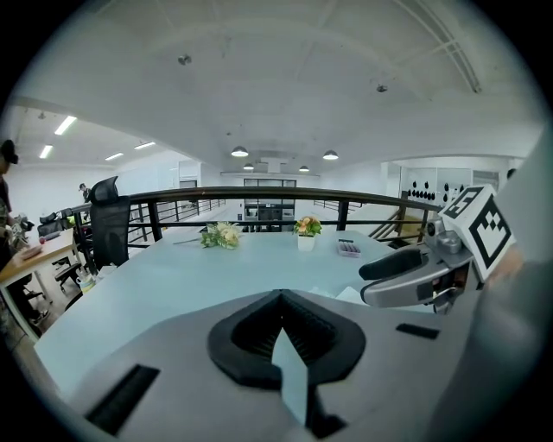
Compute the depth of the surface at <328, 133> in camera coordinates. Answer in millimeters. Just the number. 3805
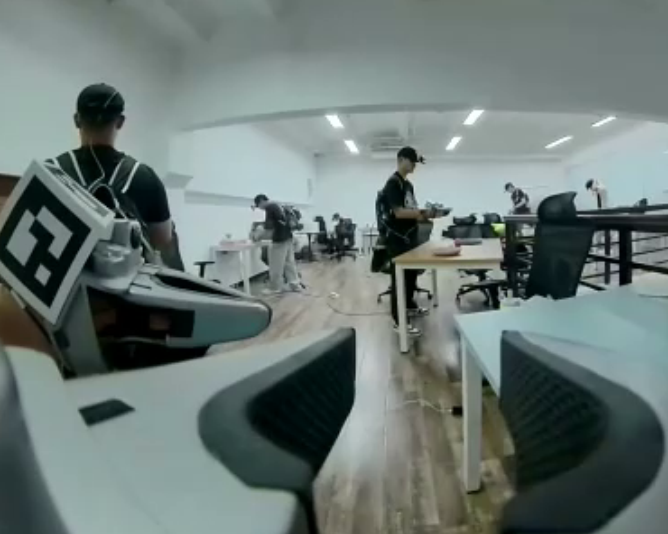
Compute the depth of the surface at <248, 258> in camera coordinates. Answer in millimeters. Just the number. 4616
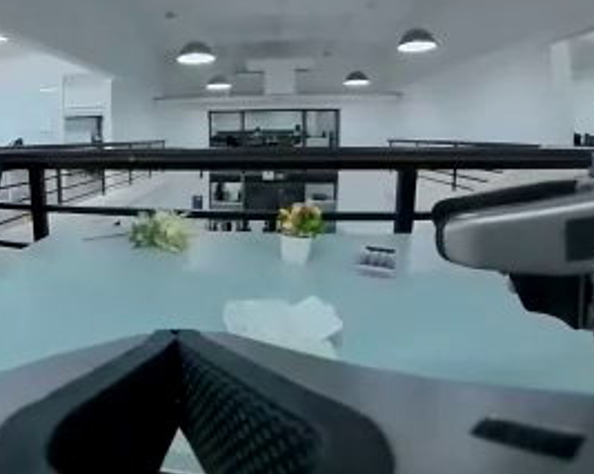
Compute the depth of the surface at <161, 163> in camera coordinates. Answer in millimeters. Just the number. 1058
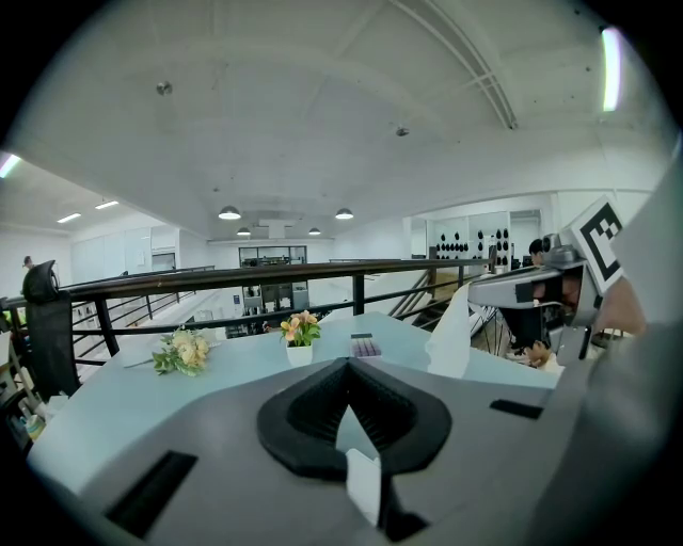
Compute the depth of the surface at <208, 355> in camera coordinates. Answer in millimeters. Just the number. 392
